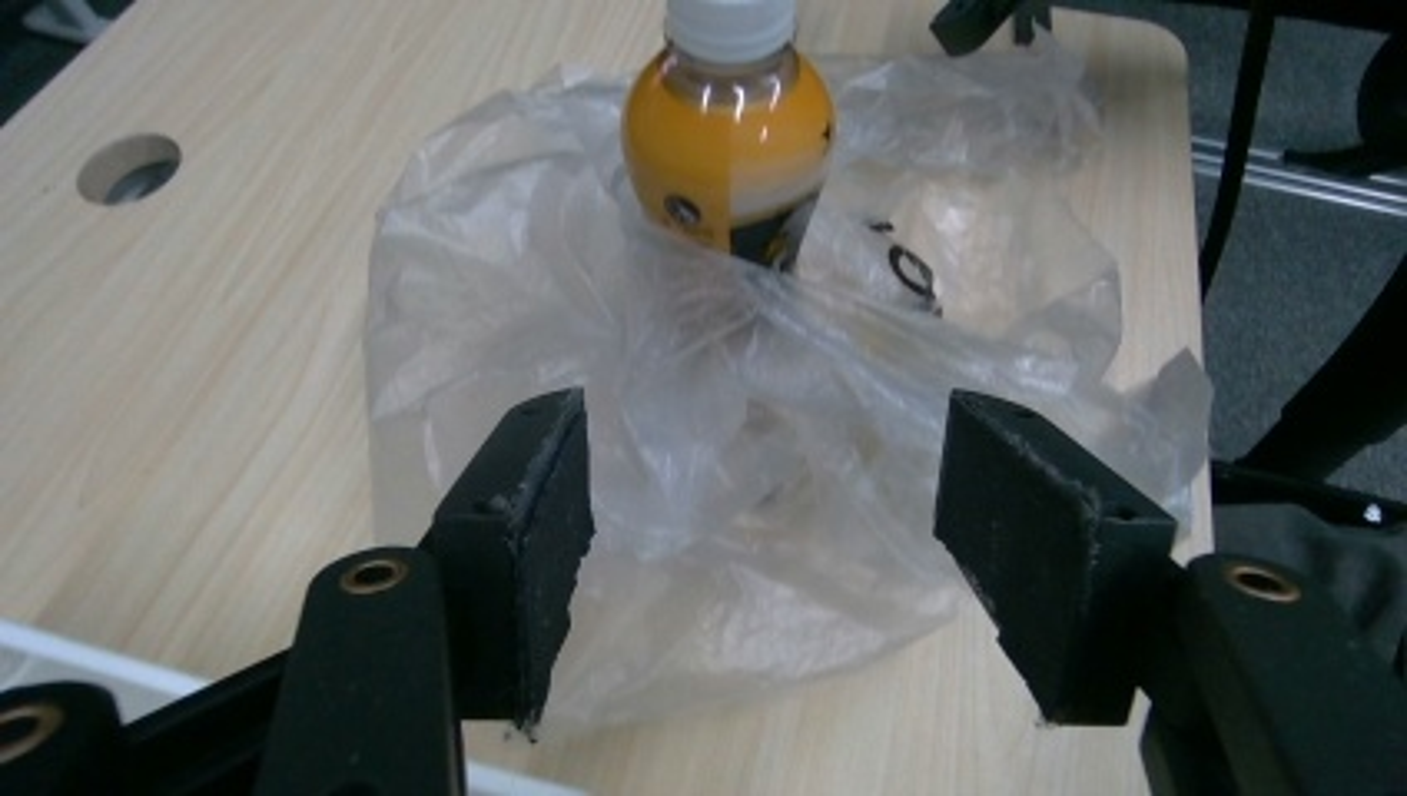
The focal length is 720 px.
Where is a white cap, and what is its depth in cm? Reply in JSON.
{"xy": [741, 34], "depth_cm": 16.3}
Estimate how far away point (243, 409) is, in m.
0.295
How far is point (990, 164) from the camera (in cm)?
33.7
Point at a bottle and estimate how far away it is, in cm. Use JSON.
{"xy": [731, 111], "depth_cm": 17.7}
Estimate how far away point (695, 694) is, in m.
0.242
